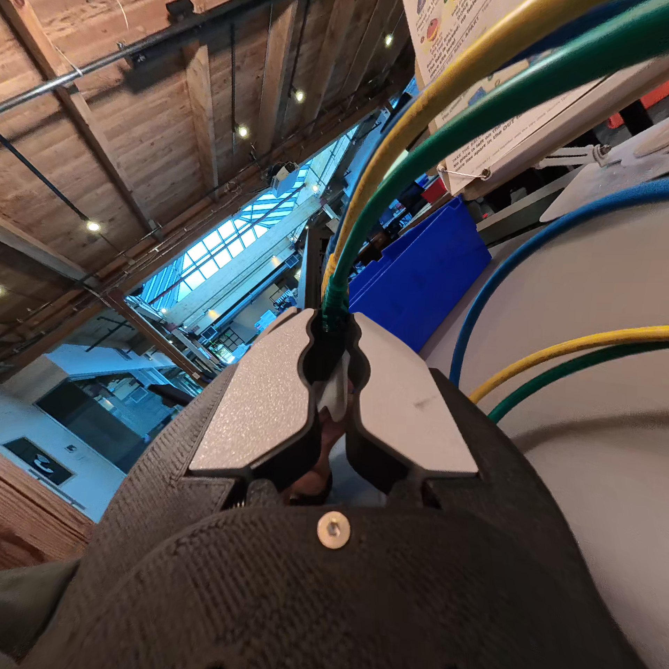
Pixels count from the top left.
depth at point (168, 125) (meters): 3.483
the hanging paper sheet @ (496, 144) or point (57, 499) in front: hanging paper sheet @ (496, 144)
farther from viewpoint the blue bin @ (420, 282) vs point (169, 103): point (169, 103)
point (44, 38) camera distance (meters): 1.835
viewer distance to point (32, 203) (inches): 117.2
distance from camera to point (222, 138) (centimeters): 439.2
